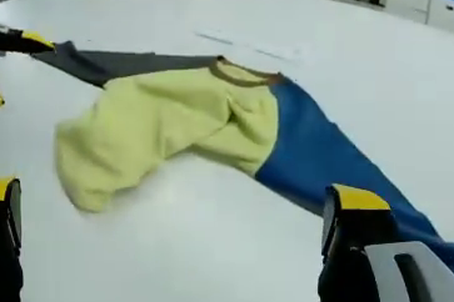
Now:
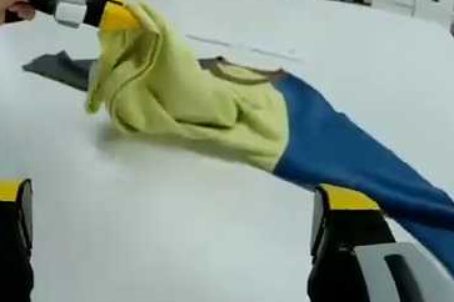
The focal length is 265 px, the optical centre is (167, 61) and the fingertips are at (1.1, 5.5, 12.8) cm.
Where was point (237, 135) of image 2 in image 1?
[225, 137]
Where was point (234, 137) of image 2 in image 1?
[222, 139]
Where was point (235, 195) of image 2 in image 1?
[216, 197]
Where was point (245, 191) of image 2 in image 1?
[230, 195]
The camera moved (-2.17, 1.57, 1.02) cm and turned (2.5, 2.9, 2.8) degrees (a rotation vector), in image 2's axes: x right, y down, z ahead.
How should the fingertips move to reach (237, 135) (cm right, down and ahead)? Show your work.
Same point in image 1: (225, 137)
Lens distortion: small
With the camera's turn undone = (225, 137) rotated by (-2.5, -2.9, -2.8) degrees = (216, 146)
Shift in x = 216 - 237 = -21 px
Pixels from centre = 216 - 167 = 49 px
Depth = (focal length × move right - pixels from centre × move ahead) / shift = (265 × (-2.17) - 49 × 1.02) / (-21) = (-575.05 - 49.98) / (-21) = -625.03 / (-21) = 29.8 cm
Right of the camera ≈ 8.2 cm
Down from the camera ≈ 8.7 cm
Offset = (right, down, depth) - fingertips = (8.2, 8.7, 29.8) - (1.1, 5.5, 12.8) = (7.1, 3.2, 17.0) cm
Between the fingers? no
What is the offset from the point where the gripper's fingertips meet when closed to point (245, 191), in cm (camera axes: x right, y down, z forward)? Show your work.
Same point in image 1: (230, 195)
Lens distortion: too large to triangulate
Depth ≈ 21.4 cm
Right of the camera ≈ 7.1 cm
Down from the camera ≈ 11.9 cm
Offset = (right, down, depth) - fingertips = (7.1, 11.9, 21.4) - (1.1, 5.5, 12.8) = (6.0, 6.4, 8.6) cm
Between the fingers? no
